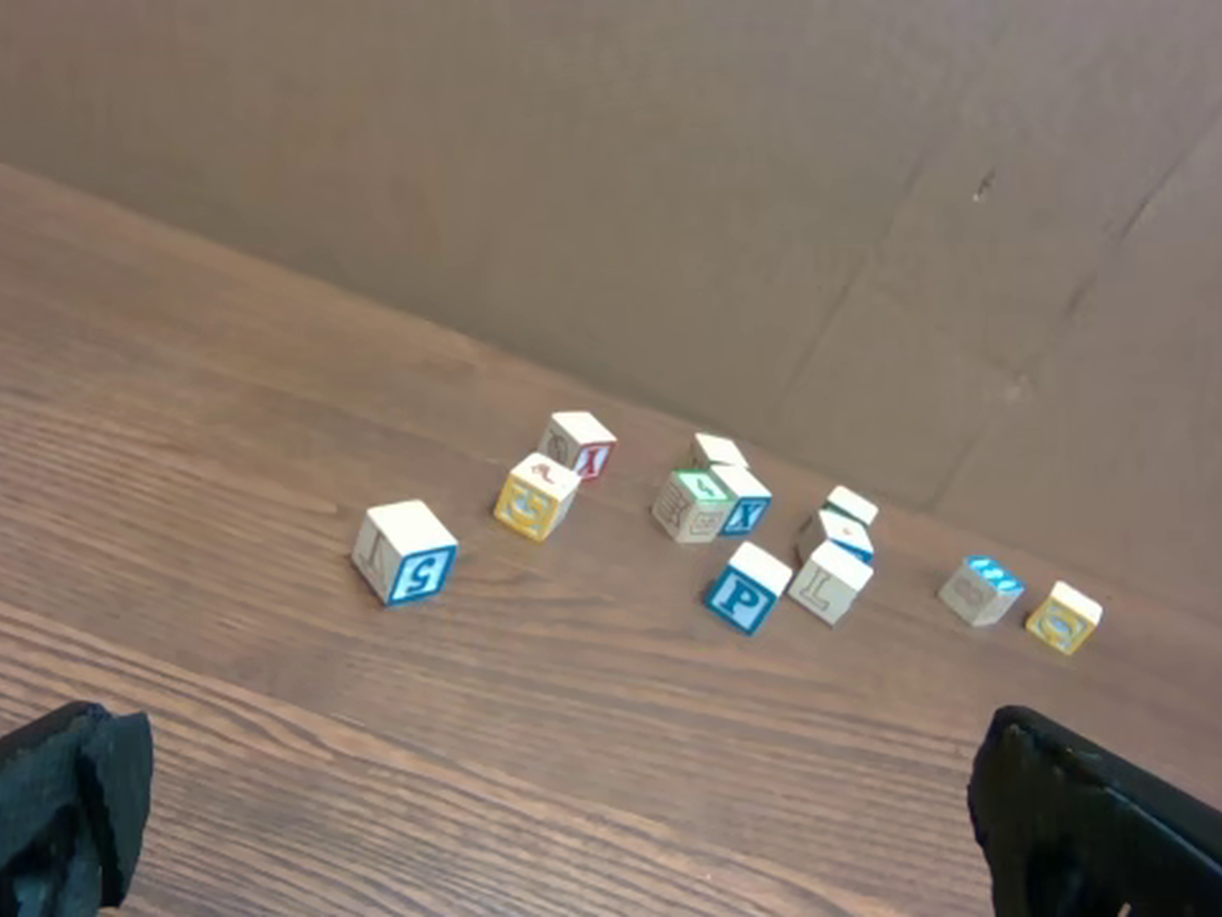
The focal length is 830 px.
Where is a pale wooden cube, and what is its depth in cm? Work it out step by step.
Pixel: (406, 551)
Edges: (368, 509), (437, 592)
Size in pixels = √((437 − 368)² + (592 − 509)²) = 108 px
Actual size ≈ 4.7 cm
Depth = focal length × actual size ÷ size in pixels = 830 × 4.7 ÷ 108 = 36.1 cm
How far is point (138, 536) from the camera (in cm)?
33.5
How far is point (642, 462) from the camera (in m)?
0.55
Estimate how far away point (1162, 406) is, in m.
0.59
